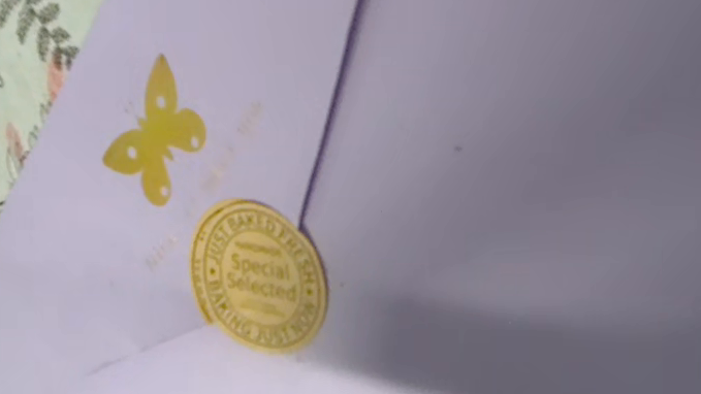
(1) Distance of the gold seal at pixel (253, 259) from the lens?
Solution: Roughly 12.2 cm from the viewpoint.
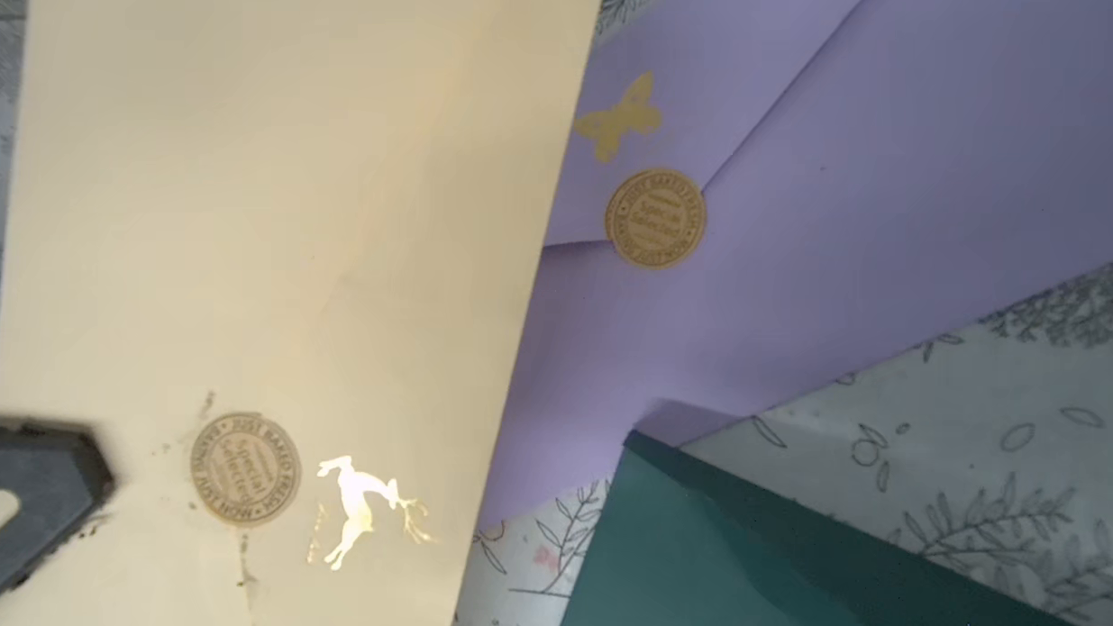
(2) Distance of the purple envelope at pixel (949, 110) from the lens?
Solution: Roughly 14.3 cm from the viewpoint.
